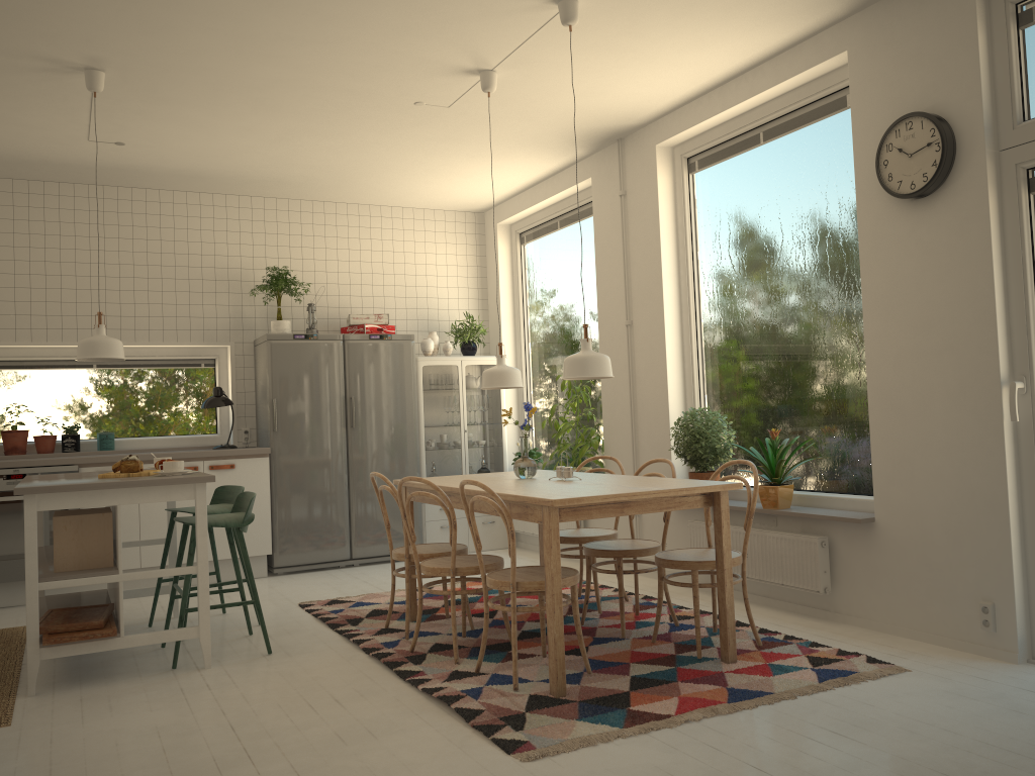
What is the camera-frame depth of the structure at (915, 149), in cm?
391.3
